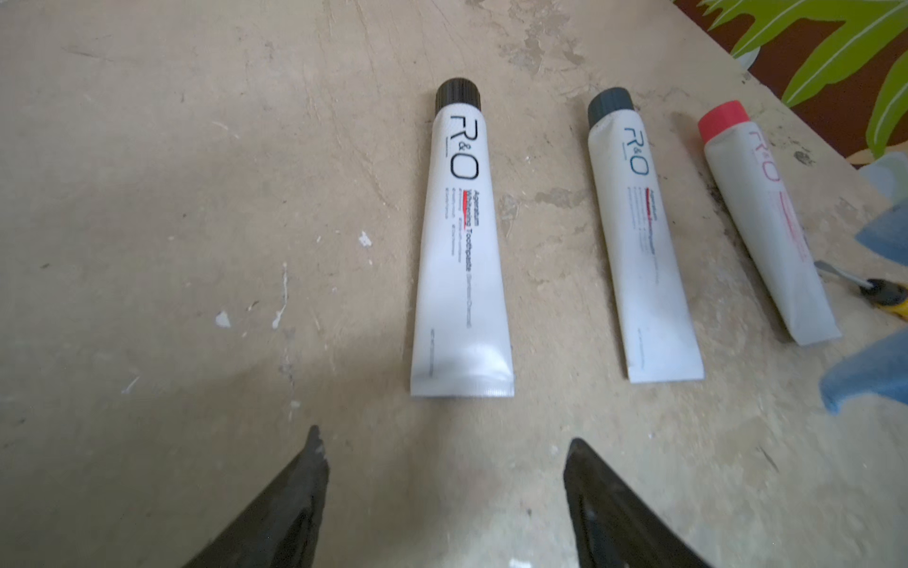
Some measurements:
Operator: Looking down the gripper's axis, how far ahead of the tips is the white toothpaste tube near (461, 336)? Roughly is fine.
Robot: 6 cm
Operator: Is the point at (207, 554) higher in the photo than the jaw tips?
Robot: no
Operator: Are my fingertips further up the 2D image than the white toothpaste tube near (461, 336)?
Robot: no
